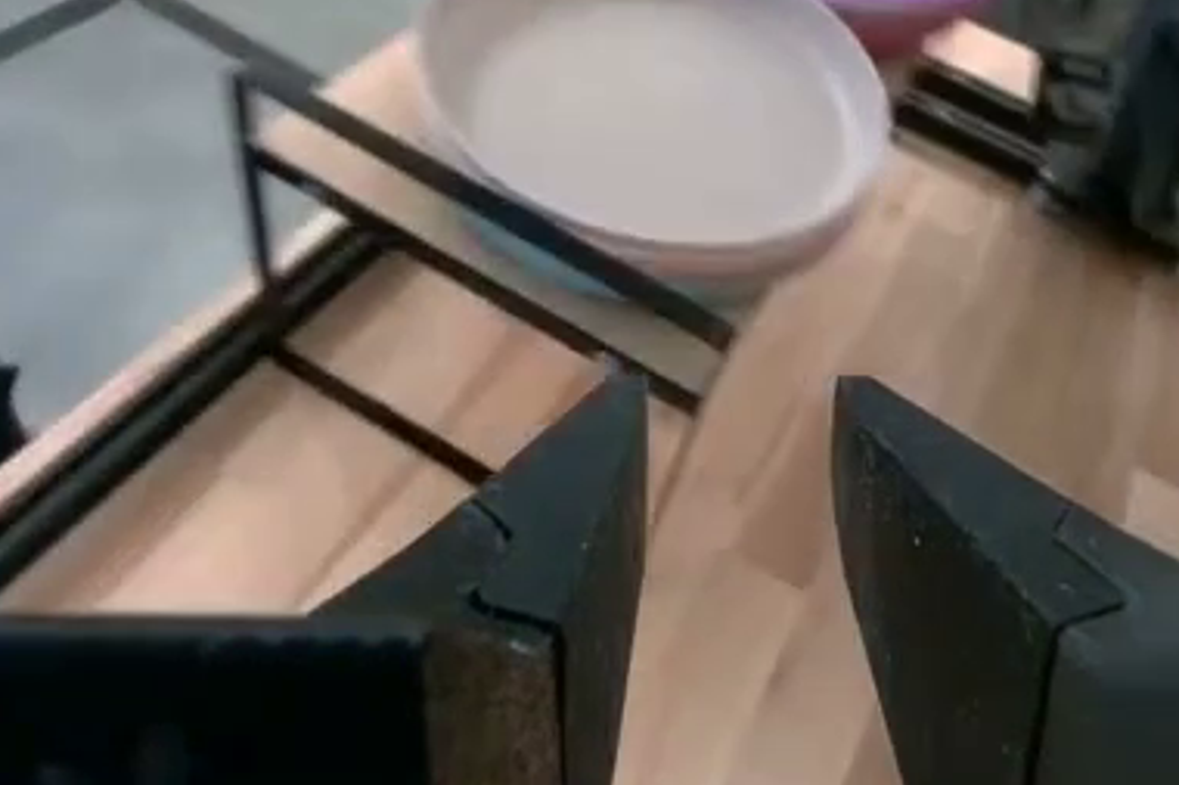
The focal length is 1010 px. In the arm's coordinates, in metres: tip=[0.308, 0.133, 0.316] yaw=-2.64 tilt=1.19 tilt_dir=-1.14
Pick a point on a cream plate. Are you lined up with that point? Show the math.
Cream plate: at (656, 100)
Where the gripper would land, going straight down: below the picture
Offset right in the picture ≈ 0.013 m
Offset up in the picture ≈ 0.275 m
Picture right, in the arm's axes = (cos(yaw), sin(yaw)) = (cos(-2.64), sin(-2.64)) = (-0.877, -0.481)
Picture up, in the arm's axes = (-sin(yaw), cos(yaw)) = (0.481, -0.877)
Move = offset right * picture right + offset up * picture up = 0.013 * (-0.877, -0.481) + 0.275 * (0.481, -0.877) = (0.121, -0.247) m
Goal = tip + move = (0.308, 0.133) + (0.121, -0.247) = (0.429, -0.114) m
Length of the move = sqrt(0.121^2 + (-0.247)^2) = 0.275 m
Lined up (within 0.02 m)? 0.275 >= 0.02, so no
